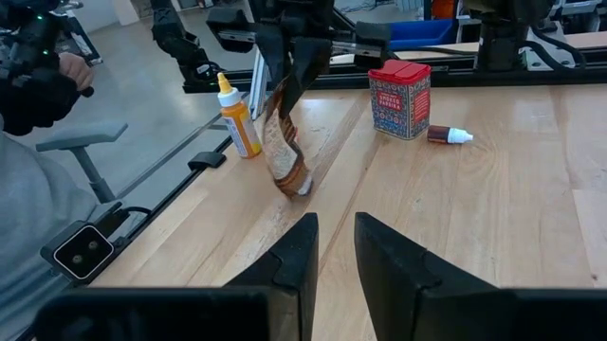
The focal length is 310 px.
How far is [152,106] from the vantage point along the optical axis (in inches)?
119.56

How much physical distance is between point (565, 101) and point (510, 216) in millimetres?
217

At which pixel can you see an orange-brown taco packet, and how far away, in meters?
[284,142], 0.312 meters

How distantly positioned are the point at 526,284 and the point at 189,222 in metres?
0.329

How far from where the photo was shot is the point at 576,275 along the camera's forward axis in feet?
0.705

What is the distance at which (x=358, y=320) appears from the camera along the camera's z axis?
0.226m

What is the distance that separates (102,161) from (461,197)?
2.683 m

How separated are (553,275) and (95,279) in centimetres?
41.7

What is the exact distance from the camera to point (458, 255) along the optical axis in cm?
24.8

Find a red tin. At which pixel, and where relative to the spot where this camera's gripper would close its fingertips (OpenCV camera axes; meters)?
(398, 95), offset (0.100, -0.110, 0.250)

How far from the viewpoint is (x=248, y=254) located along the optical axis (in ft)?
0.986

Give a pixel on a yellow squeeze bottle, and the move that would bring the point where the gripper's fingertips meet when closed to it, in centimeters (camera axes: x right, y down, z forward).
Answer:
(237,119), offset (-9.9, -8.8, 29.4)

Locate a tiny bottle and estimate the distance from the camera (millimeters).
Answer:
[446,135], 353 millimeters

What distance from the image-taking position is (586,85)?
0.389 meters

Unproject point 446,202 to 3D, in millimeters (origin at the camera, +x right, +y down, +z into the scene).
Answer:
(136, 28, 294)

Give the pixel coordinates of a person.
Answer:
(39, 189)

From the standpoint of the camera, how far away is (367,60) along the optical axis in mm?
321

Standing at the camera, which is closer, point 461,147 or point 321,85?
point 461,147

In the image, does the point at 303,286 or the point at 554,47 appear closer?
the point at 303,286

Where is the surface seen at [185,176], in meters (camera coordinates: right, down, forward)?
(-0.174, 0.006, 0.445)

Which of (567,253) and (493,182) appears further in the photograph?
(493,182)

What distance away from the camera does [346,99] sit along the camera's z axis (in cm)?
51.5
